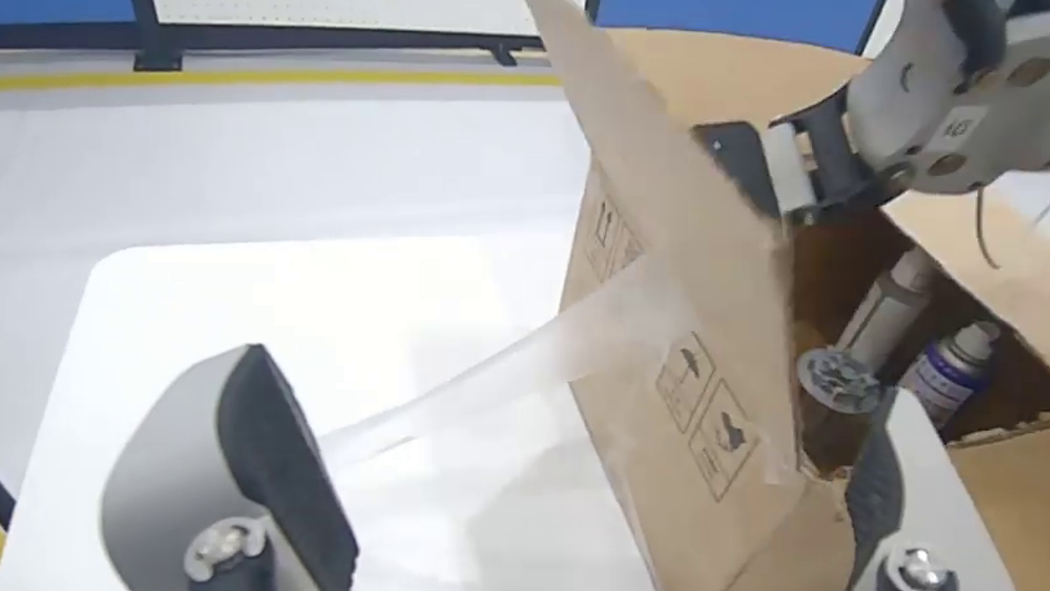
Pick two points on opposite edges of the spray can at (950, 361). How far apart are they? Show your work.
True size ≈ 4.1 cm
Opposite edges: (929, 342), (980, 388)
Size in pixels = √((980 - 929)² + (388 - 342)²) = 69 px
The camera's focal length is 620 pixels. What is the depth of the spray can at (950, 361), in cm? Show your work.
Distance = focal length · true size / size in pixels = 620 · 4.1 / 69 = 36.8 cm
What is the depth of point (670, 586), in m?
0.325
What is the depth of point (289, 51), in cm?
205.0
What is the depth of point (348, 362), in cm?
42.7
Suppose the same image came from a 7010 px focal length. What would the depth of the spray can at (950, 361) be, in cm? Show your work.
Distance = focal length · true size / size in pixels = 7010 · 4.1 / 69 = 416.5 cm
